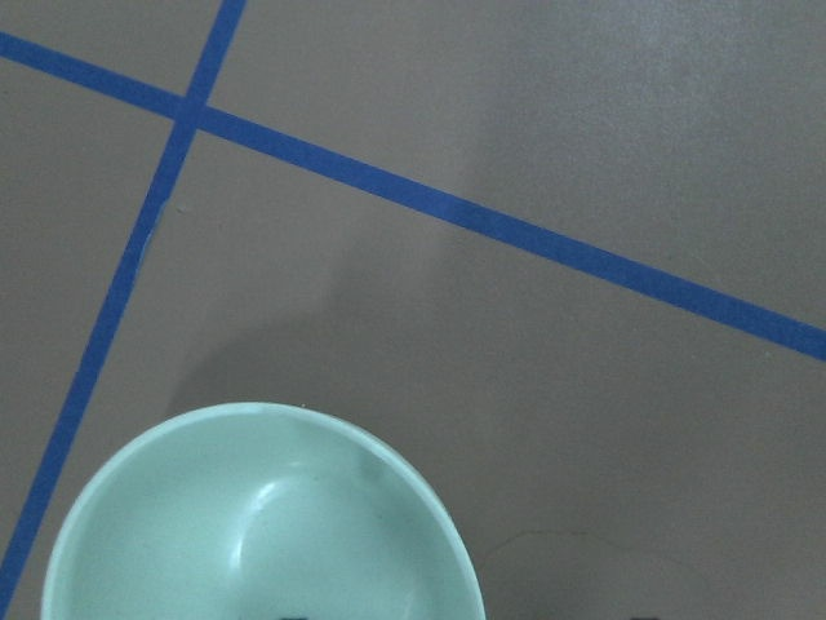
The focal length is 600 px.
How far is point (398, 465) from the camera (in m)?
0.174
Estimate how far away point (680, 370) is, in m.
0.211
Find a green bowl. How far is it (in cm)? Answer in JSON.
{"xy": [241, 510], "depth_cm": 21.8}
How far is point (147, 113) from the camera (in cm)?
24.1
